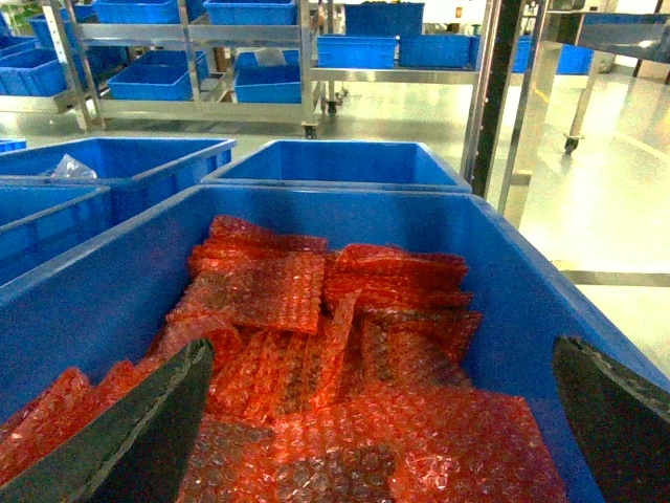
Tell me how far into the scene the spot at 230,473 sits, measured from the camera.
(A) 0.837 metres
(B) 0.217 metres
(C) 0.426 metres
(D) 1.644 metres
B
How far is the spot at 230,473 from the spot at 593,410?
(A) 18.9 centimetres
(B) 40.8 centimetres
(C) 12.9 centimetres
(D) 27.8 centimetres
A
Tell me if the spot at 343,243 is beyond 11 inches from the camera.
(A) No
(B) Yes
B
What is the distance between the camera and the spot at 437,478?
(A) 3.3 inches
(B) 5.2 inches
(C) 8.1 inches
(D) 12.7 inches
C
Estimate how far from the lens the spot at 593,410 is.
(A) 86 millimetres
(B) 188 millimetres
A
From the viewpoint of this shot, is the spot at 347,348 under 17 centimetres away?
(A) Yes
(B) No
B
